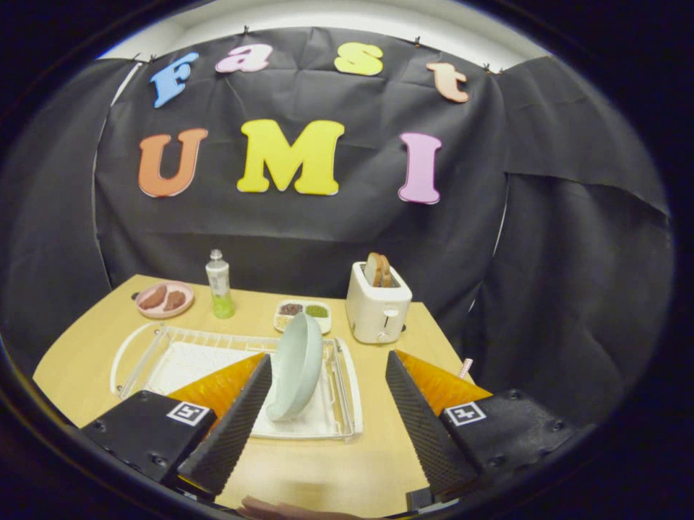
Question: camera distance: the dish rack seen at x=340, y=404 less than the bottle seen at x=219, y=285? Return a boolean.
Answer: True

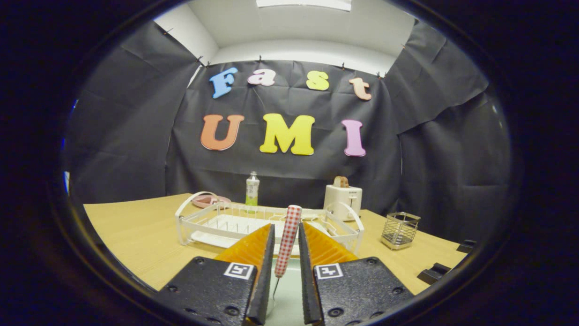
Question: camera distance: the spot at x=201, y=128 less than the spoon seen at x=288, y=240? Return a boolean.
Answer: False

